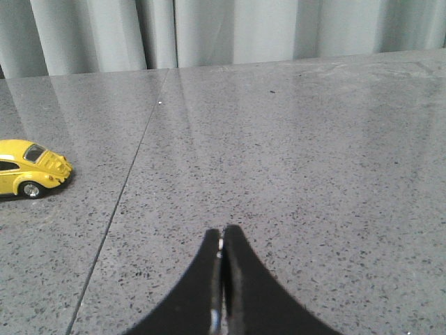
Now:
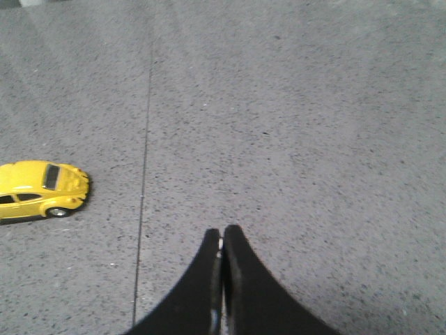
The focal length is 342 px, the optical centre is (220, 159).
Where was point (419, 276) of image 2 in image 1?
[428, 246]
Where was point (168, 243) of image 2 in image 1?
[143, 218]
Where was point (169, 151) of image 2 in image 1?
[160, 155]
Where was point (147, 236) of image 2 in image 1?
[122, 213]
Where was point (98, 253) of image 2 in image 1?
[64, 225]
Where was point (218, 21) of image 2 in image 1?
[219, 84]
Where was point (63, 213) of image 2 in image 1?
[36, 192]
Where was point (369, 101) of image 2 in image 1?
[359, 126]
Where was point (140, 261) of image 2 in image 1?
[109, 232]
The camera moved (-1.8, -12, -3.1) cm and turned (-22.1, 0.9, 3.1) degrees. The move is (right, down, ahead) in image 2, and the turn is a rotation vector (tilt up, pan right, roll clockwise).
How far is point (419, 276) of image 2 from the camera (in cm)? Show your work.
Match in image 1: (428, 246)
Lens distortion: small
With the camera's turn undone = (428, 246) rotated by (22.1, -0.9, -3.1) degrees = (418, 101)
Parallax in y = 101 − 276 = -175 px
Pixels from centre = 101 − 159 = -58 px
Depth = (focal length × move down − pixels from centre × move ahead) ÷ parallax = (342 × (-12) − (-58) × (-3.1)) ÷ (-175) = (-4104 − 179.8) ÷ (-175) = -4283.8 ÷ (-175) = 24.5 cm
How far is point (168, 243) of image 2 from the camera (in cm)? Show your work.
Match in image 1: (143, 218)
Lens distortion: small
With the camera's turn undone = (143, 218) rotated by (22.1, -0.9, -3.1) degrees = (136, 89)
Parallax in y = 89 − 243 = -154 px
Pixels from centre = 89 − 159 = -70 px
Depth = (focal length × move down − pixels from centre × move ahead) ÷ parallax = (342 × (-12) − (-70) × (-3.1)) ÷ (-154) = (-4104 − 217) ÷ (-154) = -4321 ÷ (-154) = 28.1 cm
